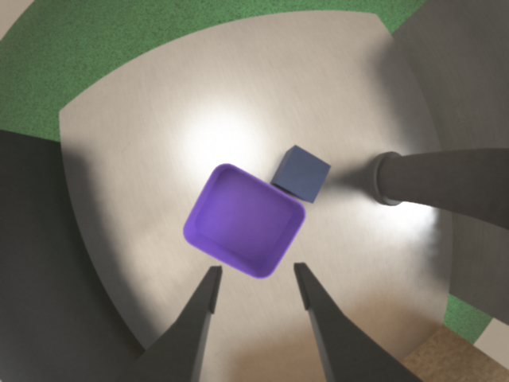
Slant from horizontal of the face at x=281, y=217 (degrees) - 0°
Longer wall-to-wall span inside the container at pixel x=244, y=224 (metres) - 0.12 m
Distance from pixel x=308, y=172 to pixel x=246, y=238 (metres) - 0.12 m
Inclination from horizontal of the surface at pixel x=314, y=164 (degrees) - 0°
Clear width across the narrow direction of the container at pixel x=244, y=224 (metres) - 0.10 m
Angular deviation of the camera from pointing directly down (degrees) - 4°
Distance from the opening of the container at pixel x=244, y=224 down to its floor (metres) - 0.05 m
